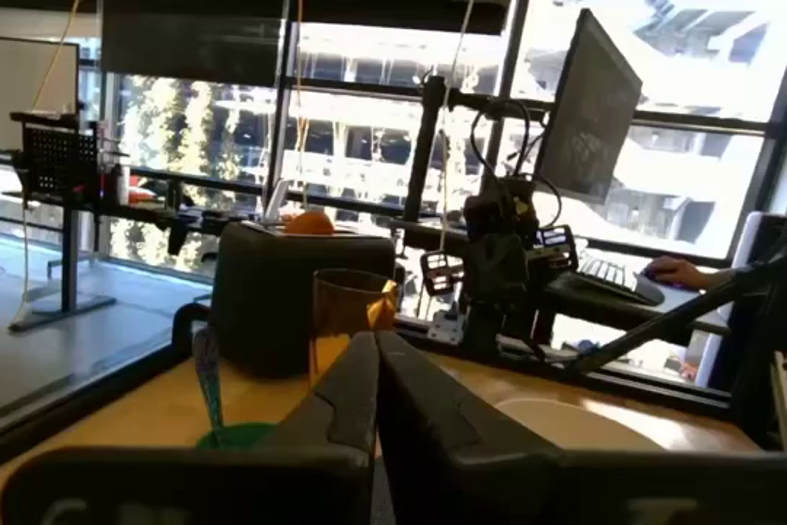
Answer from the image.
Query: How far forward until the jaws are level with the cup seen at (x=354, y=293)?
Result: Estimated 307 millimetres.
